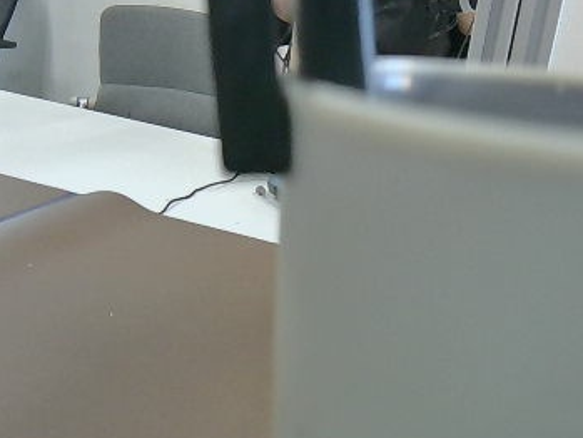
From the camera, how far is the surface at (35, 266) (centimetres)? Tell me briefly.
The z-distance from the camera to the surface at (35, 266) is 61.6 cm.
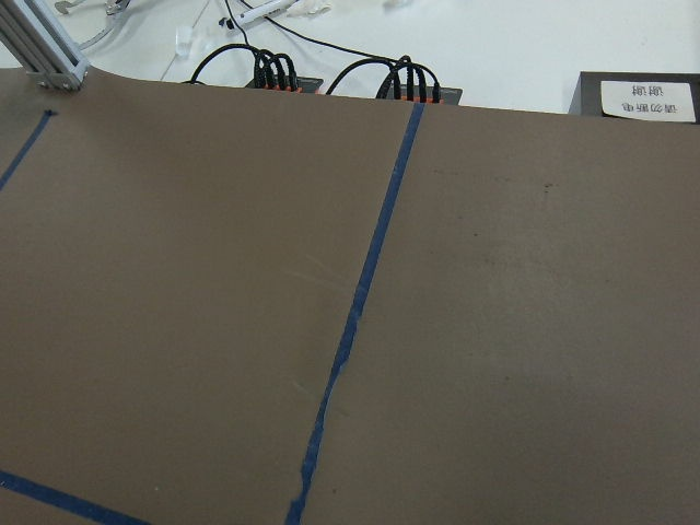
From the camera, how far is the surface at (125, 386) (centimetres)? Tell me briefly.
The z-distance from the camera to the surface at (125, 386) is 38.9 cm.
